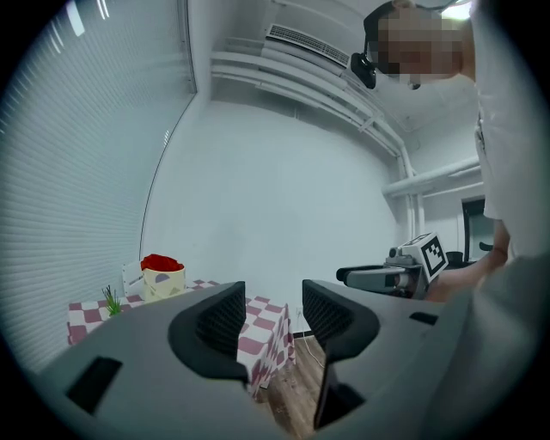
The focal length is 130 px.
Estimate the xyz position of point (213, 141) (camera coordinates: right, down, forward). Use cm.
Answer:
(-63.2, -80.2, 112.3)

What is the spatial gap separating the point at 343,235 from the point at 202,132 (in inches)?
74.58

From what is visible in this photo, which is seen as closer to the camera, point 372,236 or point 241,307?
point 241,307

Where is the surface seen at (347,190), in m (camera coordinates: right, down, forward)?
(0.872, -0.363, 1.437)

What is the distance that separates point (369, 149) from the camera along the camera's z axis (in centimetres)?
165.5

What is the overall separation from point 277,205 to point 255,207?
0.665ft

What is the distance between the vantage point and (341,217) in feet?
4.50

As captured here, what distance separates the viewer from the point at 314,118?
1.45 meters

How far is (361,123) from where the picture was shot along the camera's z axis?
4.212ft

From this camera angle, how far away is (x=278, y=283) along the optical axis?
113.9 centimetres

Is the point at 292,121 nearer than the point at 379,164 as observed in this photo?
Yes

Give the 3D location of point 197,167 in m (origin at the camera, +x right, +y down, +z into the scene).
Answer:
(-0.744, -0.503, 1.068)

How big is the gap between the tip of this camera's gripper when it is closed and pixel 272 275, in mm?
1122

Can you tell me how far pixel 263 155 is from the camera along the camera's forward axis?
123.3cm

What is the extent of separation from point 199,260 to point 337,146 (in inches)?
80.41

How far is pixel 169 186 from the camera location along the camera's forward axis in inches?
36.49

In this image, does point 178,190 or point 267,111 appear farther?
point 267,111

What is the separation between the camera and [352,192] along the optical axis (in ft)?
4.77

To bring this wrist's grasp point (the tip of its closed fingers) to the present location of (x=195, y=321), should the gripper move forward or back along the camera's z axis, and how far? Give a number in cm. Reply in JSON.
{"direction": "back", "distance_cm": 6.9}

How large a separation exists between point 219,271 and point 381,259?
205.9 cm

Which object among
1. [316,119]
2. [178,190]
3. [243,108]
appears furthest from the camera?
[316,119]

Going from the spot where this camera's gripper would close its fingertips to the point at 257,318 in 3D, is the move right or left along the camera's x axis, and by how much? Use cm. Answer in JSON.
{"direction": "left", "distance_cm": 9.0}

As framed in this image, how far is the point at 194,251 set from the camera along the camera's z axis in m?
1.01

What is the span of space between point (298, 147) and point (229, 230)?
115.9 cm

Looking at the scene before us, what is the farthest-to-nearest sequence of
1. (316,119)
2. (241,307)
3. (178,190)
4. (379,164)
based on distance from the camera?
1. (379,164)
2. (316,119)
3. (178,190)
4. (241,307)

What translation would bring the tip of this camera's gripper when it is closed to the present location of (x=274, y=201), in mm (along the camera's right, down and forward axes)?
(-20, -229, 1101)

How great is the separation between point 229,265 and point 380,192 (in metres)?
2.19
